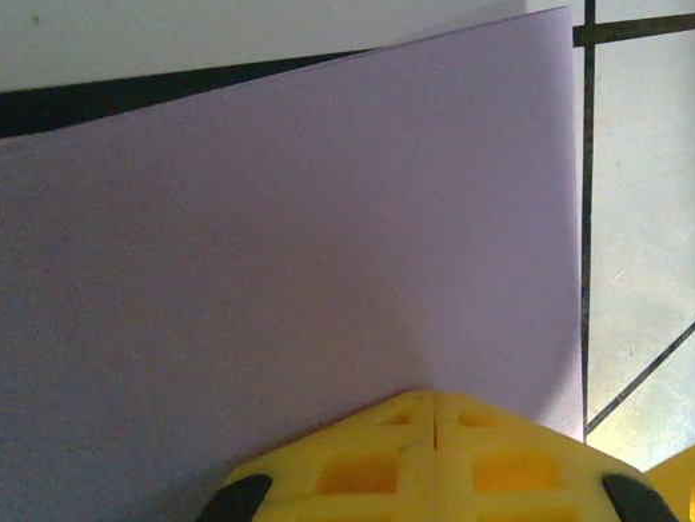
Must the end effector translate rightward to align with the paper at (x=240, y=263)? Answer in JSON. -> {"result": false}
